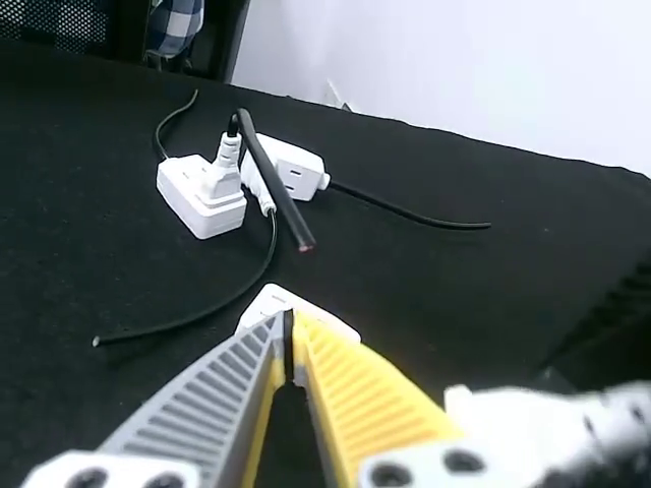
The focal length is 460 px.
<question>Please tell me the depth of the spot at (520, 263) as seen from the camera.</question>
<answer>34 centimeters</answer>
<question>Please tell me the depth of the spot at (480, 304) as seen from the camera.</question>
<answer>28 centimeters</answer>
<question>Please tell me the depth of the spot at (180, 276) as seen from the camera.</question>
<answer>22 centimeters</answer>
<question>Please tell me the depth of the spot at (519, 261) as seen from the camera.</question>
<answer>34 centimeters</answer>
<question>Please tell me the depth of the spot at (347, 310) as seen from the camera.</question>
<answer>24 centimeters</answer>
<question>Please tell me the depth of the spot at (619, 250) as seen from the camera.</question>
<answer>42 centimeters</answer>
